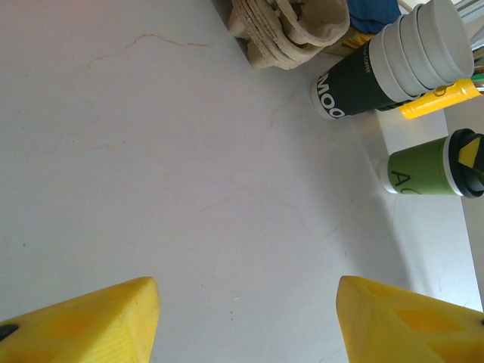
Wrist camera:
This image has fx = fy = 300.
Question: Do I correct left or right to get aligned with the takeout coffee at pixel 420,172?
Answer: right

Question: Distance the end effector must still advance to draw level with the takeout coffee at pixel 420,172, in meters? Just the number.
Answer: 0.297

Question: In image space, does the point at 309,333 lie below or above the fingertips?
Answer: below

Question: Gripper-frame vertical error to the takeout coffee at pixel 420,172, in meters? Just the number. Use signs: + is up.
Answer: -0.090

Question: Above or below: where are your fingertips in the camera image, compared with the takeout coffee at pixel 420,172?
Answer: below

